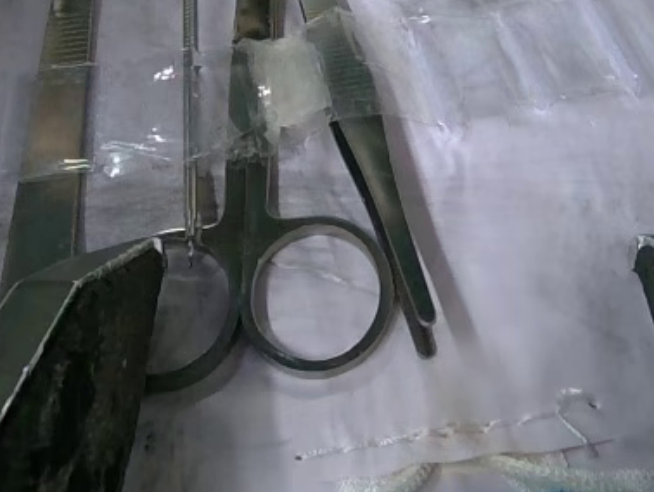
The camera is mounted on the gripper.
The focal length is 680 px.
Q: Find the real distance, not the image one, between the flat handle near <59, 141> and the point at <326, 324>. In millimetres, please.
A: 60 mm.
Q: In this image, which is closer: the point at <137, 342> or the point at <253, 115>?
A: The point at <137, 342>.
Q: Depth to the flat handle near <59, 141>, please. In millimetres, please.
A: 121 mm.
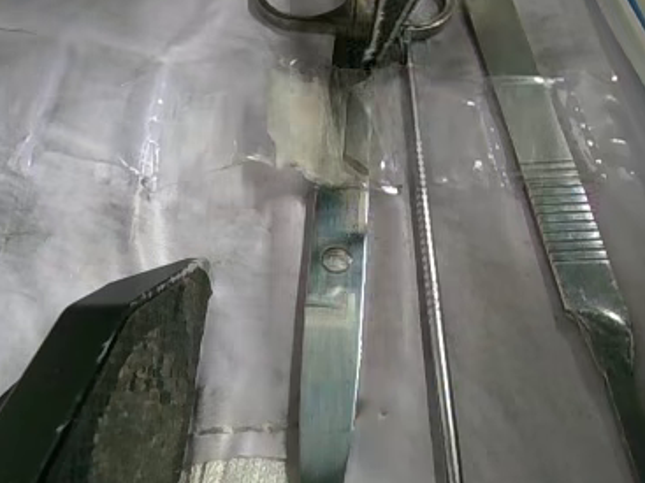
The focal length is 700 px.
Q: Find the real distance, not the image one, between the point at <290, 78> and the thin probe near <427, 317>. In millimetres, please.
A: 57 mm.
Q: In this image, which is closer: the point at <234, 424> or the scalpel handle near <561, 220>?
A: The point at <234, 424>.
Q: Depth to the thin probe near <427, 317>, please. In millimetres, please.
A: 101 mm.
